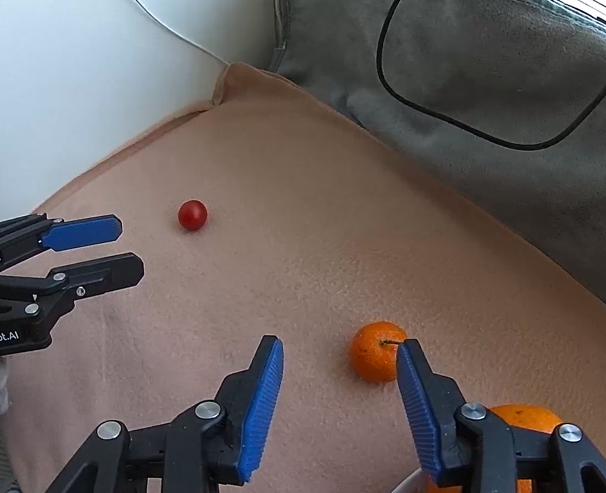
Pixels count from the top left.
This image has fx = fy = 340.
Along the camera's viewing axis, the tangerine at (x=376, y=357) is 7.0 inches out.
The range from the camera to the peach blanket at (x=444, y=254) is 9.6 inches.
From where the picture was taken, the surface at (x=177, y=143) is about 13.6 inches away.
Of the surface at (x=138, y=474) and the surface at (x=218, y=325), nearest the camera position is the surface at (x=138, y=474).
